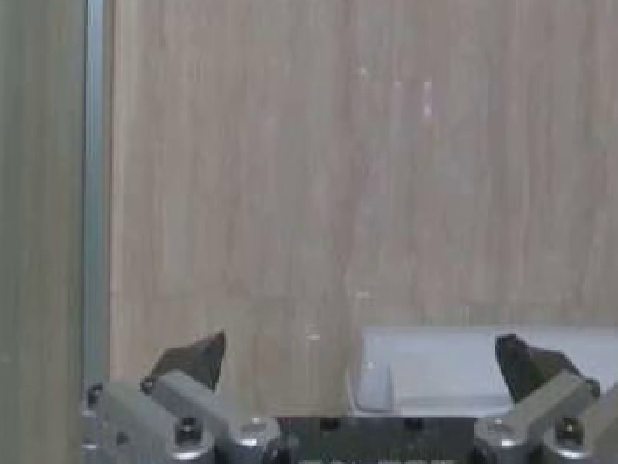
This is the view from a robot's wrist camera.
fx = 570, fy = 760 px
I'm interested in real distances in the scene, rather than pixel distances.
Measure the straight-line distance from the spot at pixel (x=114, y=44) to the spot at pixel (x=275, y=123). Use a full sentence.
A straight line from the spot at pixel (x=114, y=44) to the spot at pixel (x=275, y=123) would be 251 mm long.

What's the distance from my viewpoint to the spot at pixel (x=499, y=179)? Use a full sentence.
The photo places the spot at pixel (x=499, y=179) at a depth of 902 mm.

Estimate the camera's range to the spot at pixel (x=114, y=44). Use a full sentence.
The spot at pixel (x=114, y=44) is at a depth of 839 mm.

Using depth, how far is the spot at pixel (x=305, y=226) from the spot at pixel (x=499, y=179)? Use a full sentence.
The estimated distance from the spot at pixel (x=499, y=179) to the spot at pixel (x=305, y=226) is 320 mm.

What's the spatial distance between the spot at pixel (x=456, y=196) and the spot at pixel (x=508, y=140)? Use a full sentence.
The 3D distance between the spot at pixel (x=456, y=196) and the spot at pixel (x=508, y=140) comes to 112 mm.

